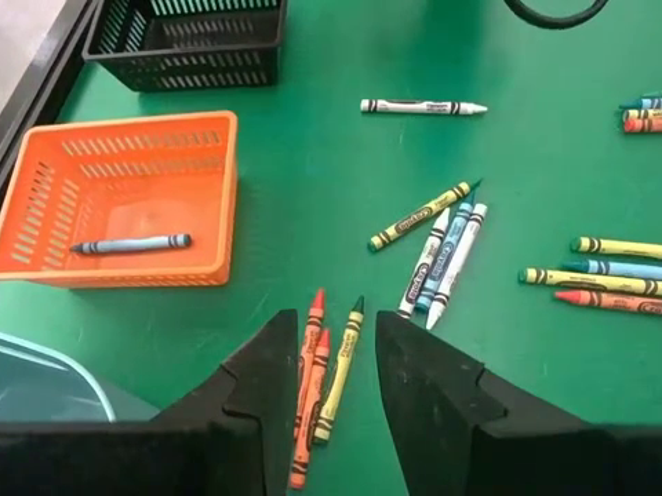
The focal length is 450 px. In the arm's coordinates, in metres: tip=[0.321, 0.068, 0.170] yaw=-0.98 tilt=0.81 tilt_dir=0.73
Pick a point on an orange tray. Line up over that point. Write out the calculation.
Orange tray: pixel (61, 181)
Spot straight below the gripper: (358, 410)
Gap right in the image ≈ -0.208 m
Gap up in the image ≈ 0.162 m
Image right, in the arm's axes = (cos(yaw), sin(yaw)) = (cos(-0.98), sin(-0.98)) = (0.557, -0.830)
Image up, in the arm's axes = (-sin(yaw), cos(yaw)) = (0.830, 0.557)
Move = gap right × image right + gap up × image up = -0.208 × (0.557, -0.830) + 0.162 × (0.830, 0.557) = (0.019, 0.263) m
Target = tip + move = (0.321, 0.068) + (0.019, 0.263) = (0.340, 0.331) m
Length of the move = √(0.019² + 0.263²) = 0.264 m
Lined up to begin with (within 0.02 m)? 0.264 ≥ 0.02, so no
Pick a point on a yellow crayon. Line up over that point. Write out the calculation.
Yellow crayon: pixel (339, 375)
Spot straight below the gripper: (358, 410)
Gap right in the image ≈ -0.010 m
Gap up in the image ≈ 0.020 m
Image right, in the arm's axes = (cos(yaw), sin(yaw)) = (cos(-0.98), sin(-0.98)) = (0.557, -0.830)
Image up, in the arm's axes = (-sin(yaw), cos(yaw)) = (0.830, 0.557)
Move = gap right × image right + gap up × image up = -0.010 × (0.557, -0.830) + 0.020 × (0.830, 0.557) = (0.011, 0.019) m
Target = tip + move = (0.321, 0.068) + (0.011, 0.019) = (0.332, 0.087) m
Length of the move = √(0.011² + 0.019²) = 0.022 m
Lined up to begin with (within 0.02 m)? 0.022 ≥ 0.02, so no
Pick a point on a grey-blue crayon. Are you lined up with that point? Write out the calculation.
Grey-blue crayon: pixel (131, 244)
Spot straight below the gripper: (358, 410)
Gap right in the image ≈ -0.154 m
Gap up in the image ≈ 0.114 m
Image right, in the arm's axes = (cos(yaw), sin(yaw)) = (cos(-0.98), sin(-0.98)) = (0.557, -0.830)
Image up, in the arm's axes = (-sin(yaw), cos(yaw)) = (0.830, 0.557)
Move = gap right × image right + gap up × image up = -0.154 × (0.557, -0.830) + 0.114 × (0.830, 0.557) = (0.009, 0.191) m
Target = tip + move = (0.321, 0.068) + (0.009, 0.191) = (0.330, 0.259) m
Length of the move = √(0.009² + 0.191²) = 0.191 m
Lined up (within 0.02 m)? 0.191 ≥ 0.02, so no
